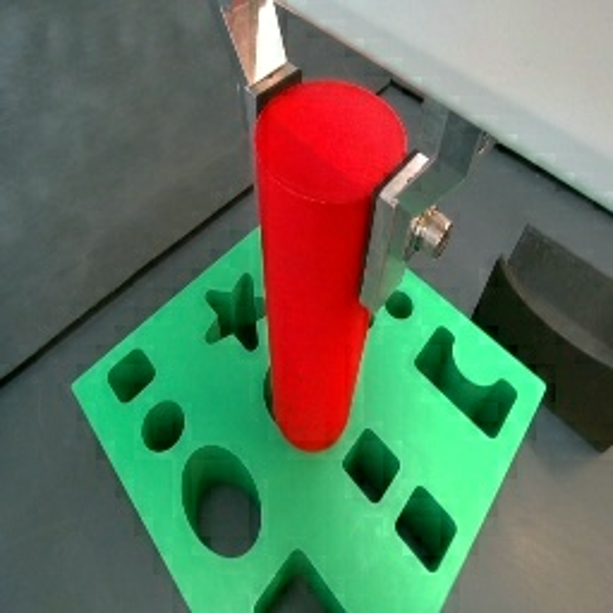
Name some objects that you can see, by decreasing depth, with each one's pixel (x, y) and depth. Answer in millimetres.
1. black curved block: [549, 307]; 341 mm
2. green shape sorter board: [386, 518]; 211 mm

